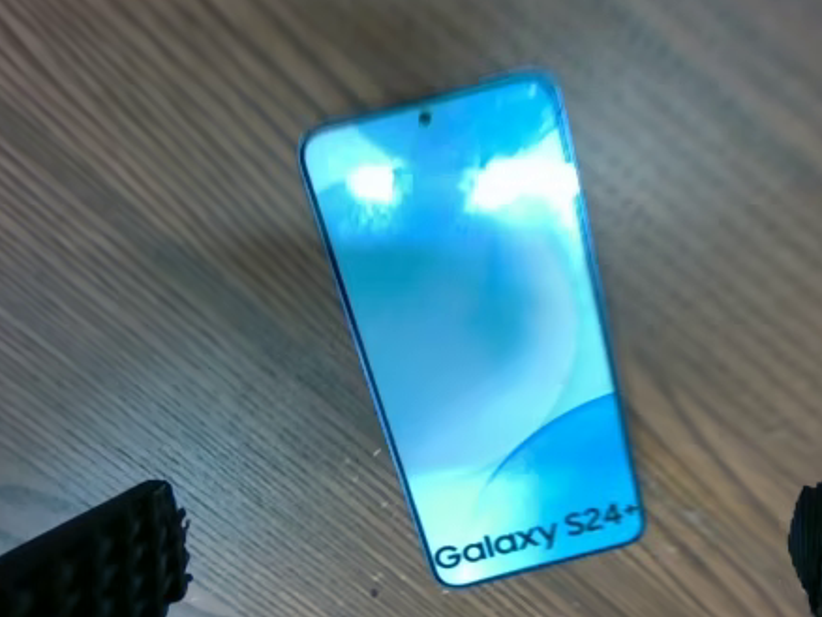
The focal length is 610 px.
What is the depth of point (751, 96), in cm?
18.3
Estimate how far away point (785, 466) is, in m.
0.215
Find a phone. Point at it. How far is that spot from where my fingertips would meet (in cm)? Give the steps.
Where the fingertips would meet: pixel (474, 518), depth ≈ 9.5 cm
Phone: pixel (443, 173), depth ≈ 17.2 cm
Forward = object depth - fingertip depth = 17.2 - 9.5 = 7.7 cm
Right of the fingertips ≈ -0.9 cm
Down from the fingertips ≈ -7.0 cm
Straight-line distance = √(forward² + right² + down²) = √(7.7² + (-0.9)² + (-7.0)²) = 10.4 cm
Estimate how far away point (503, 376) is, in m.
0.188
